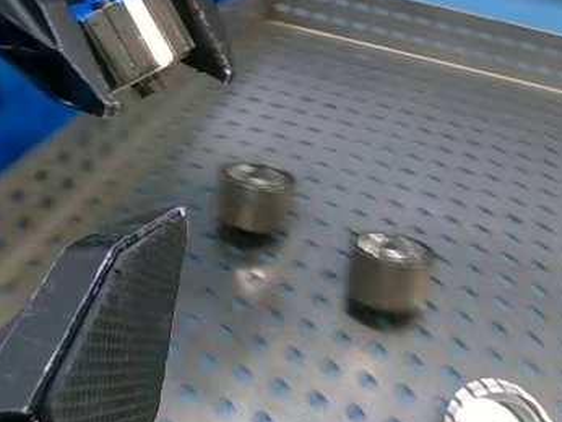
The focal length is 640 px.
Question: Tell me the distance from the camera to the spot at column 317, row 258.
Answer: 0.293 m

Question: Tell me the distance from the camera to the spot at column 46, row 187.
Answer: 0.298 m

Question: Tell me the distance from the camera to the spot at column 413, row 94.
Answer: 0.404 m

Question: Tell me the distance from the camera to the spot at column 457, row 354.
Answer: 0.255 m

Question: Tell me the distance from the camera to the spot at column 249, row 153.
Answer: 0.349 m

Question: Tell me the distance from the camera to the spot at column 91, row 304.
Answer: 0.072 m

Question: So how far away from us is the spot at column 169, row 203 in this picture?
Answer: 0.315 m

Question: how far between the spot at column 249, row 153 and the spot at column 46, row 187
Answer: 0.105 m

